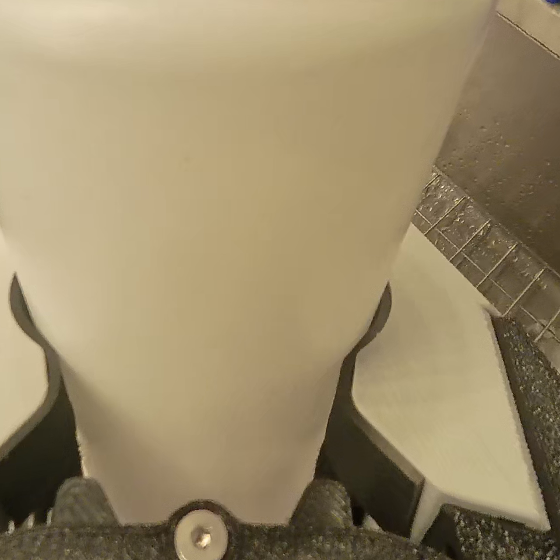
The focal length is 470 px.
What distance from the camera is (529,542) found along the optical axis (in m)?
0.064

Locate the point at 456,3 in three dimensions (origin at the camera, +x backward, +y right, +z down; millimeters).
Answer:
(-46, 16, -27)

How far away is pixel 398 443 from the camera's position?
0.236ft

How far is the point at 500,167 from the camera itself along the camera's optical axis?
1.338 ft

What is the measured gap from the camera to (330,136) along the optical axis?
4.5 cm

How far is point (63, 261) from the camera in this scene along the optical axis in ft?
0.175

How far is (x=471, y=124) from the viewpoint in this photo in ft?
1.313

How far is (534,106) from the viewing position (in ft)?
1.169

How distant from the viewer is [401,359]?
8.5 cm

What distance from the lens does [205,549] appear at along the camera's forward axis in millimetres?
54

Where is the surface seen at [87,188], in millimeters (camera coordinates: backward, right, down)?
(-45, -20, -10)
